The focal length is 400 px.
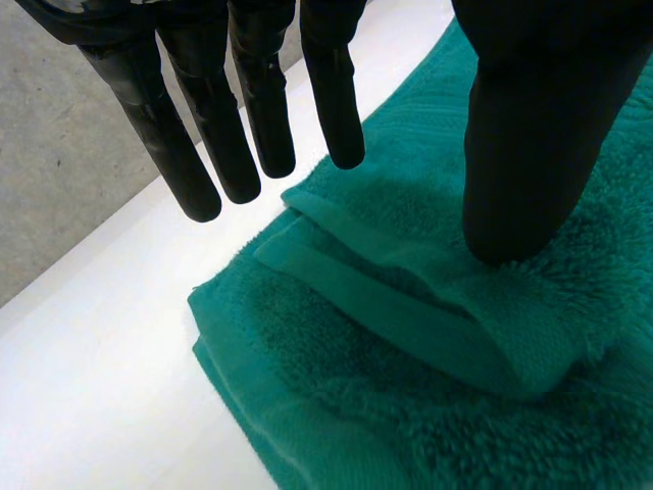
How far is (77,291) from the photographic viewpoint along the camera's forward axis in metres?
0.482

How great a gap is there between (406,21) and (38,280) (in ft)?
2.117

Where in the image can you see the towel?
(408,388)

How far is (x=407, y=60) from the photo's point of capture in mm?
494

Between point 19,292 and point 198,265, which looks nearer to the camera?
point 198,265

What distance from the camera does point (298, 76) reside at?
2.049 ft

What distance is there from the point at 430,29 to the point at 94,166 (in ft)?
1.683

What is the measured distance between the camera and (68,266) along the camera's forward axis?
54.5cm

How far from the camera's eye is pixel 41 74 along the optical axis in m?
0.527

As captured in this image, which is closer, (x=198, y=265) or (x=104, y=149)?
(x=198, y=265)

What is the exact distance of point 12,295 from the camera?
0.579 metres

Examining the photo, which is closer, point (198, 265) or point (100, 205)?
point (198, 265)

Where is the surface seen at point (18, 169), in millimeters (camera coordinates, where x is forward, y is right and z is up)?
(543, -422, 107)

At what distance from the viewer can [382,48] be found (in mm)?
556

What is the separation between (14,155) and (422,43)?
0.563 meters

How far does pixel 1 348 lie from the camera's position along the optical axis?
1.485ft

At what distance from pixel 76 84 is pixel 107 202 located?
168mm

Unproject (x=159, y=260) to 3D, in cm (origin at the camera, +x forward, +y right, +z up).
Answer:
(44.8, -18.8, -1.4)
